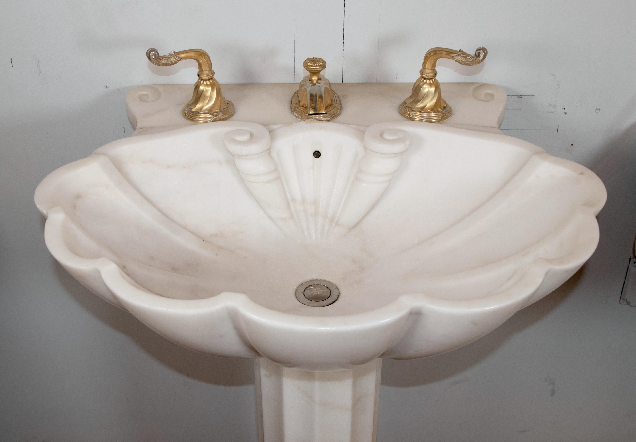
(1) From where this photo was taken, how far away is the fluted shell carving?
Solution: 119.7 cm
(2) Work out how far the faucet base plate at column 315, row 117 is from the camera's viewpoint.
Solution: 121.6 cm
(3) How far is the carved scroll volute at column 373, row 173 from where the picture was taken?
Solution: 116.0 cm
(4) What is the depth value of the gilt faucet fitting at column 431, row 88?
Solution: 121.8 cm
